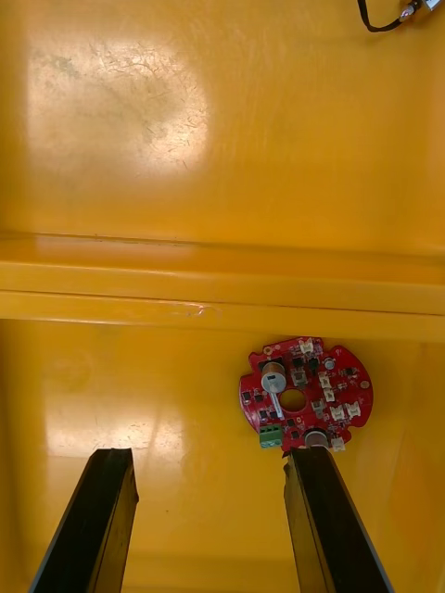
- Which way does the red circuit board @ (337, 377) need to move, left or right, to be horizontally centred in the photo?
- Left
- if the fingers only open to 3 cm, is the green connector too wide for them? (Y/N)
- N
